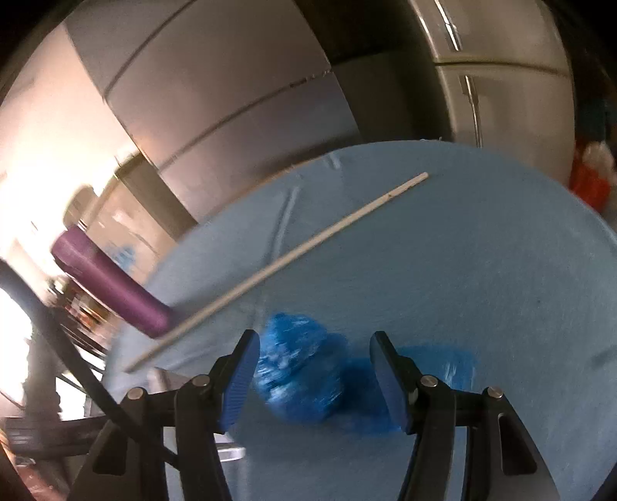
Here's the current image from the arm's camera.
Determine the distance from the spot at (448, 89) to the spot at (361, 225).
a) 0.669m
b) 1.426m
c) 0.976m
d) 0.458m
d
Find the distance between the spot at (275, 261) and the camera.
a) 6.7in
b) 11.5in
b
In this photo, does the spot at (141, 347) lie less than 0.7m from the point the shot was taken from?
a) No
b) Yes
b
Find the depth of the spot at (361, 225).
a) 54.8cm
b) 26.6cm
b
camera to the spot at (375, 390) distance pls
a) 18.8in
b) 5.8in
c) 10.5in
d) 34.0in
b
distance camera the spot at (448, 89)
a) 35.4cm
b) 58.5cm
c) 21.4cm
a
